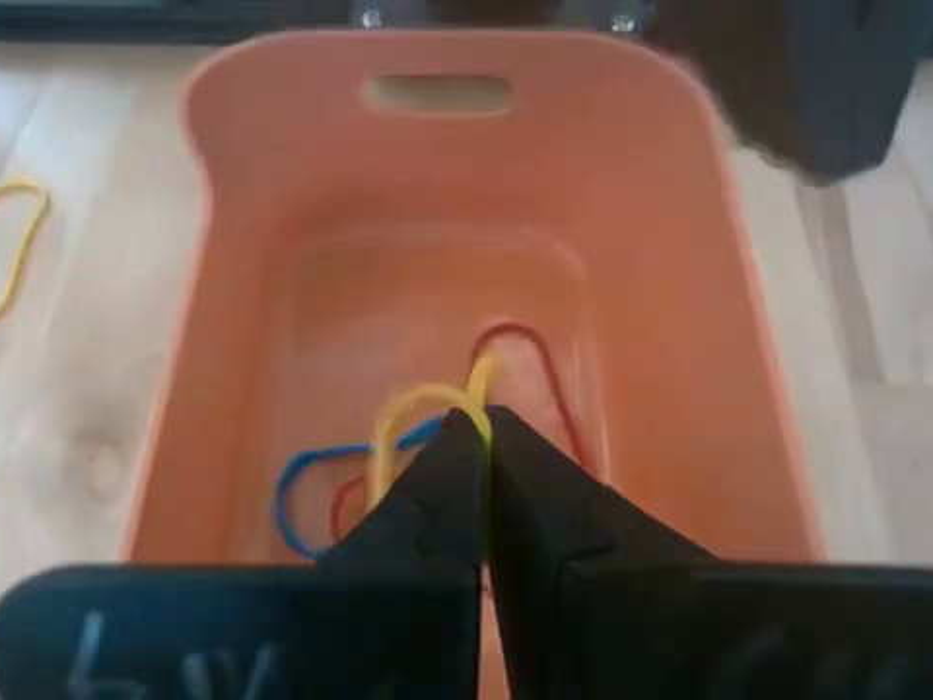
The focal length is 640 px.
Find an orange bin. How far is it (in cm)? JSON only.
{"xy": [413, 222], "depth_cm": 23.8}
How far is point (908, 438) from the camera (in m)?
0.201
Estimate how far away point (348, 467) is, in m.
0.201
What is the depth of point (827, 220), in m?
0.242
